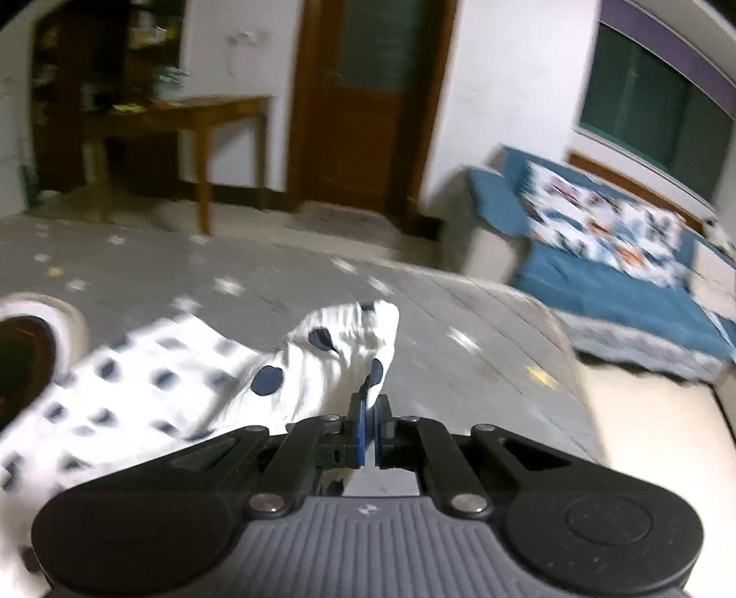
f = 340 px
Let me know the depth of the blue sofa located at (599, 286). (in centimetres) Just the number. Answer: 125.7
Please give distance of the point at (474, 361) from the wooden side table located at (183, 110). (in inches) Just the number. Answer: 57.9
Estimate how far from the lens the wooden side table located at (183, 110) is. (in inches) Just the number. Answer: 44.4
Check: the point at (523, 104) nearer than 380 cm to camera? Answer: Yes.
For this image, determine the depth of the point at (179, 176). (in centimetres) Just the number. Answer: 212.2
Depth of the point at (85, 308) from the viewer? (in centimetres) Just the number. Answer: 28.2
